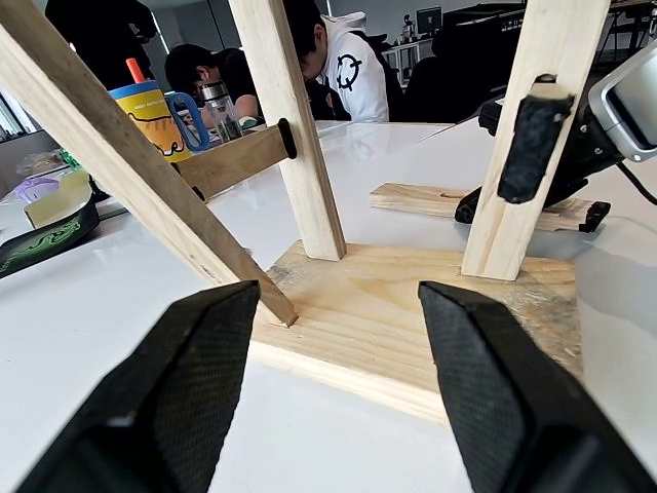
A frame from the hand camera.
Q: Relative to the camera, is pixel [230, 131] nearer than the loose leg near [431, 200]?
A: no
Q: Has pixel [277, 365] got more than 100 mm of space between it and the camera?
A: yes
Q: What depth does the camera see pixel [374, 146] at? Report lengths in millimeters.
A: Close to 656 mm.
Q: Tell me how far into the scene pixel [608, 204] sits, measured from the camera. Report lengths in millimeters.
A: It's 267 mm away.
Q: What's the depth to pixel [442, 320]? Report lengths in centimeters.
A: 8.2 cm from the camera.
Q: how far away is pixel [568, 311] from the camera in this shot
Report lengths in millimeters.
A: I'd estimate 186 mm.
